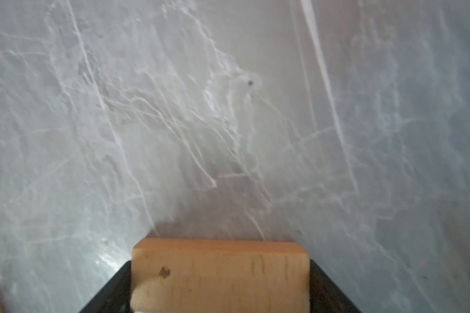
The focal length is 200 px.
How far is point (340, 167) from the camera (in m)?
0.10
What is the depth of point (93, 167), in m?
0.10
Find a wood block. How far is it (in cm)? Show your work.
Position in the image: (220, 278)
Edges: (131, 275), (309, 281)
Size in pixels = √((309 - 131)² + (281 - 275)²) = 178 px
Physical size ≈ 7.3 cm
Depth = focal length · physical size / size in pixels = 200 · 7.3 / 178 = 8.2 cm
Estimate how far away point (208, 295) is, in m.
0.08
